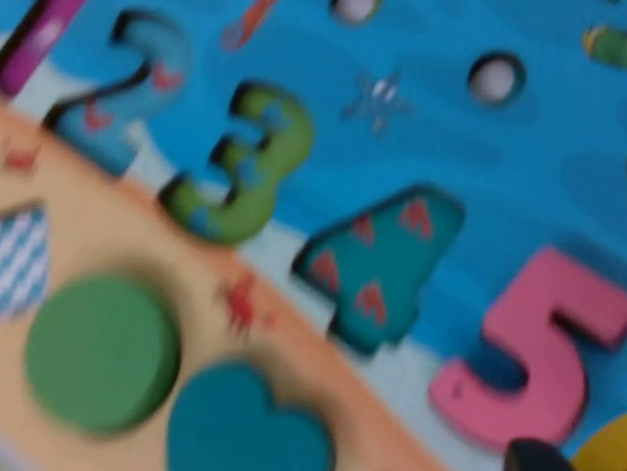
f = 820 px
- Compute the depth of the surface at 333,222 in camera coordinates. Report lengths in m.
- approx. 0.176 meters
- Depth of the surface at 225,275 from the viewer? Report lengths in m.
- approx. 0.179 meters
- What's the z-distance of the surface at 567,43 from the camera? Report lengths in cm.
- approx. 17.2 centimeters
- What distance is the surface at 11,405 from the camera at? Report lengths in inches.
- approx. 7.4 inches
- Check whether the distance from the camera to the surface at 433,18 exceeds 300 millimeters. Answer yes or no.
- no
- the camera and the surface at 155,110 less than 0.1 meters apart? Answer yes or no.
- no
